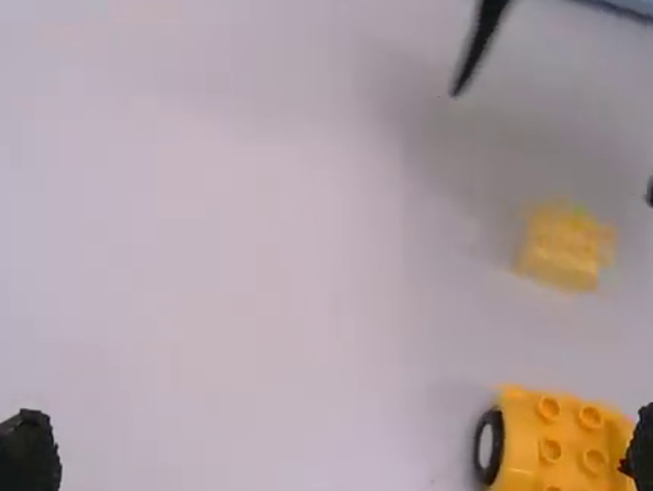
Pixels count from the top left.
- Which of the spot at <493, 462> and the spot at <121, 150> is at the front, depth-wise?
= spot at <493, 462>
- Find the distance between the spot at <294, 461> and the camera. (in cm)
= 22.4
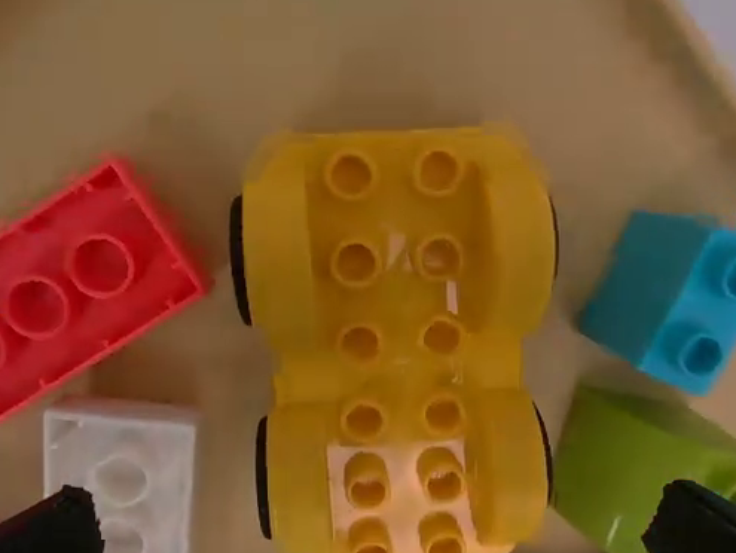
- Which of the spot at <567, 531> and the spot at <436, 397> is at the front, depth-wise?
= spot at <436, 397>
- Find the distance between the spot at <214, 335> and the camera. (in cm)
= 13.7
